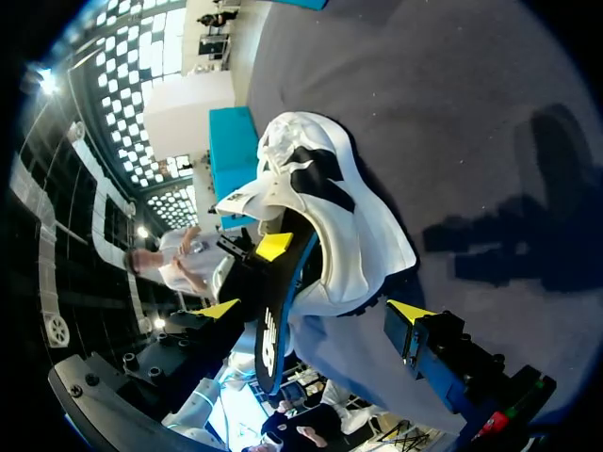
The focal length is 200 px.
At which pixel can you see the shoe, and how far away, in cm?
(334, 212), 16.3 cm

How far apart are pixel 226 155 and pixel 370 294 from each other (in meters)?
0.49

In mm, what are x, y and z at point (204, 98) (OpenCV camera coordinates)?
(-3013, -3656, 3903)

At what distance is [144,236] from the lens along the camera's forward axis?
548.3 centimetres

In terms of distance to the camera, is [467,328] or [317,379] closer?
[467,328]

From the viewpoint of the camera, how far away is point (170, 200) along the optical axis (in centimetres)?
577.7

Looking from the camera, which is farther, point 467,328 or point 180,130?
point 180,130

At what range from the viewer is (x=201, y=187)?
6.34 meters

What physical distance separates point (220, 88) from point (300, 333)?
6.16 metres

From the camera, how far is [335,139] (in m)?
0.20

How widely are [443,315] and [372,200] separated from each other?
137 mm

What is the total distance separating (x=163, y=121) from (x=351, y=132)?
6134 mm

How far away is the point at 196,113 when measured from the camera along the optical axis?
4.05 metres

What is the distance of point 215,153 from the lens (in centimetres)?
45.8

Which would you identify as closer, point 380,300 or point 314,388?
point 380,300

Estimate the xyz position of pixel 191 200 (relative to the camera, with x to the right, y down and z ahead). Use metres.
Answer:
(-4.552, -1.164, 6.264)

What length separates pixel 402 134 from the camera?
0.15 meters

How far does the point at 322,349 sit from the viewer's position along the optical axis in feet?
1.57
